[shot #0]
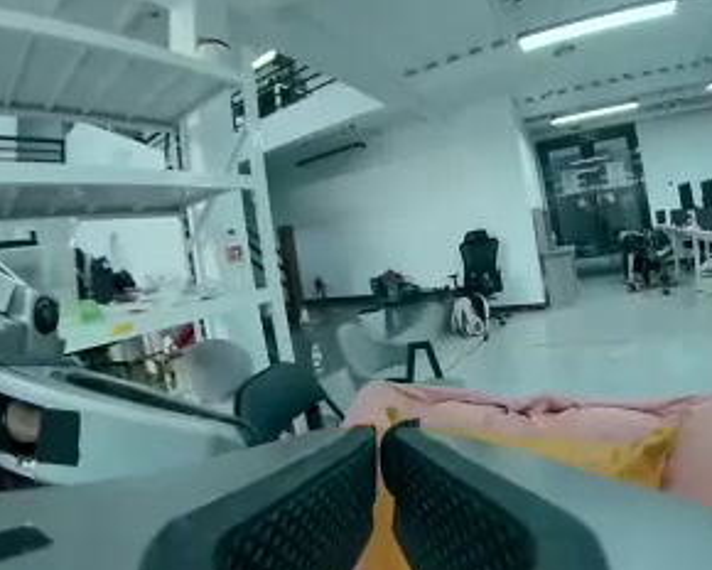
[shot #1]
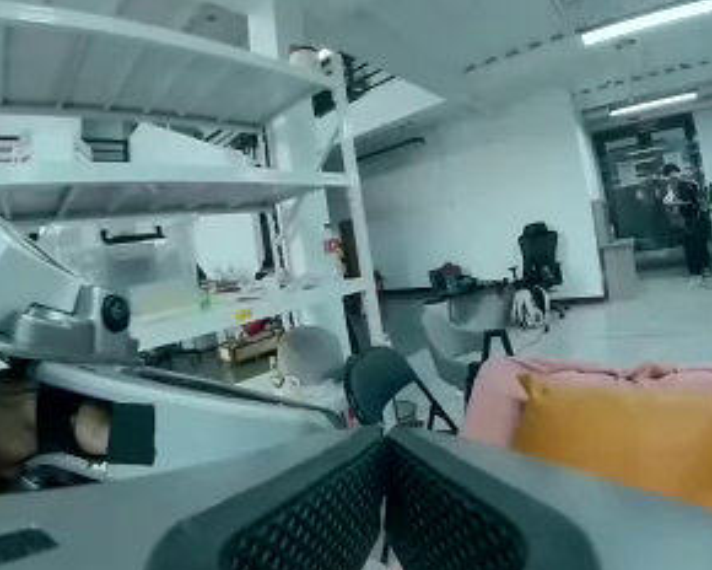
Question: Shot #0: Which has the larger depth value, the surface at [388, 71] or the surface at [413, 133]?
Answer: The surface at [413, 133].

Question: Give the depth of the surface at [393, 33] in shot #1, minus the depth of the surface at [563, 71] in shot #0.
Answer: -0.93 m.

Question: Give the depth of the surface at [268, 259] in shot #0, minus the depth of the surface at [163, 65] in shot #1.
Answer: 0.36 m.

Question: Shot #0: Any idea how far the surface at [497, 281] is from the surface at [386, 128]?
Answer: 2.55 m.

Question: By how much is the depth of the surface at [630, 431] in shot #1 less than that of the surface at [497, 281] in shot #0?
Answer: 3.70 m.

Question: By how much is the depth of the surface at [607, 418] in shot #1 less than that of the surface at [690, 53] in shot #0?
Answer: 2.40 m.

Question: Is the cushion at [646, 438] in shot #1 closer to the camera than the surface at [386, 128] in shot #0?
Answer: Yes.

